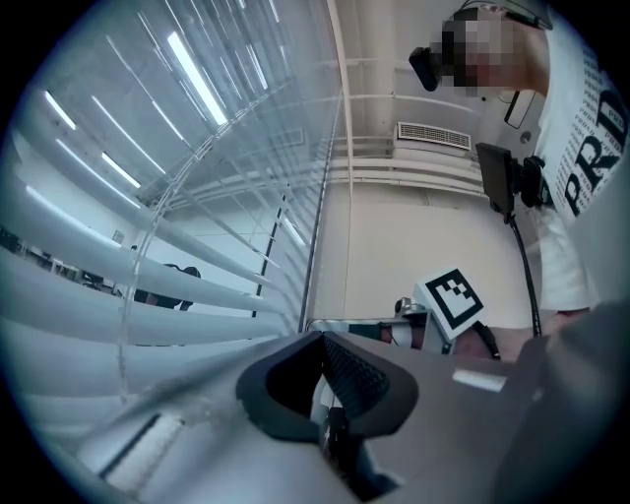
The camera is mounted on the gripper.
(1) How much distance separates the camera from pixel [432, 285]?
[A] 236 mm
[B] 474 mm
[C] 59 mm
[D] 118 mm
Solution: D
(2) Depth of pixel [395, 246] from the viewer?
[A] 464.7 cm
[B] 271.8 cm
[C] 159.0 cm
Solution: C
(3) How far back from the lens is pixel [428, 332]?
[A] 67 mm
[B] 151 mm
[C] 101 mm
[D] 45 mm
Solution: C
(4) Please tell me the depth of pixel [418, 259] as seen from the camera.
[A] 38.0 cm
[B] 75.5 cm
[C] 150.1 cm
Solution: C
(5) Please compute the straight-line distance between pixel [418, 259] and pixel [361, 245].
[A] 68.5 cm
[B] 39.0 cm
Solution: A
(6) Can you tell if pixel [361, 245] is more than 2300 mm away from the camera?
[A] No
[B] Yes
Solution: A
